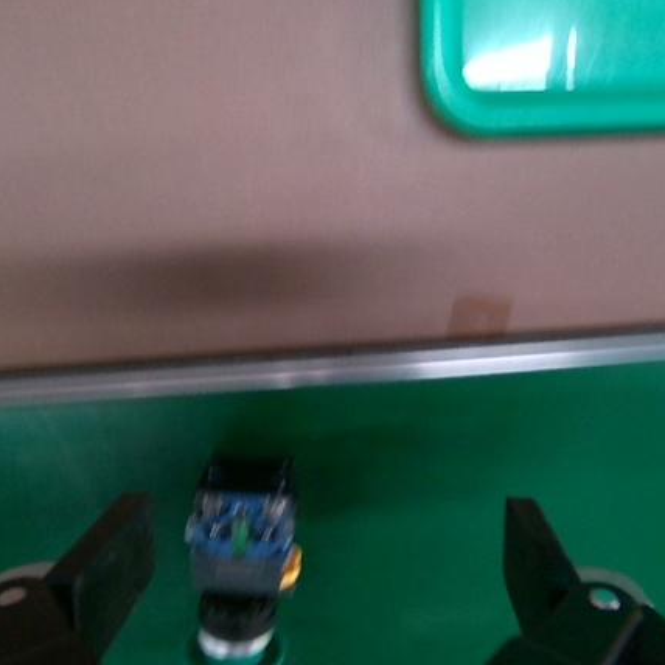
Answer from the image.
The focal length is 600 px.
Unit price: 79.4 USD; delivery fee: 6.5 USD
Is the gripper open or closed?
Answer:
It is open.
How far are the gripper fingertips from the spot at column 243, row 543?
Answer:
About 75 mm.
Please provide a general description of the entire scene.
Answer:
Two dark gripper fingers are visible at the lower left and lower right, above a green surface on which there is a small object with black, blue and yellow parts. A silver metallic strip separates the green area from a brownish-pink surface above it. Part of a glossy green, tray-like item with a rounded corner is visible at the upper right.
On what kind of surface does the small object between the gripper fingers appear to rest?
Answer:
It appears to rest on a smooth green surface.
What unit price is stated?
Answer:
The stated unit price is 79.4 USD.
